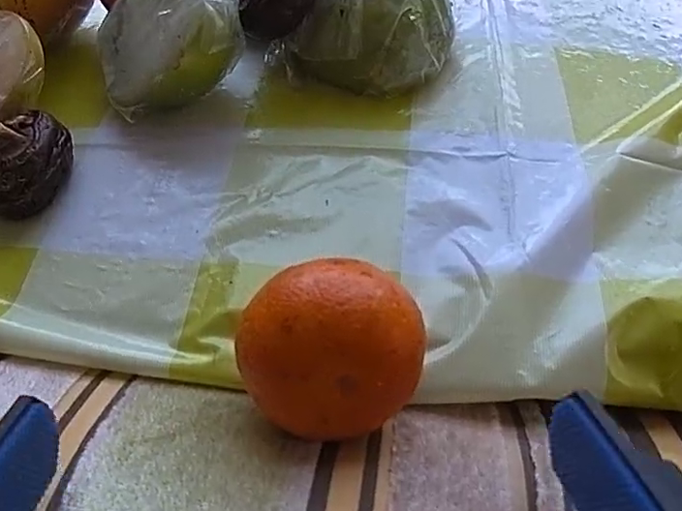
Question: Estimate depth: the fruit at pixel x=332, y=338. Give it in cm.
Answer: Roughly 11.8 cm.

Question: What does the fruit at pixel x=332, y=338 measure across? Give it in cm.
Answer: About 4.0 cm.

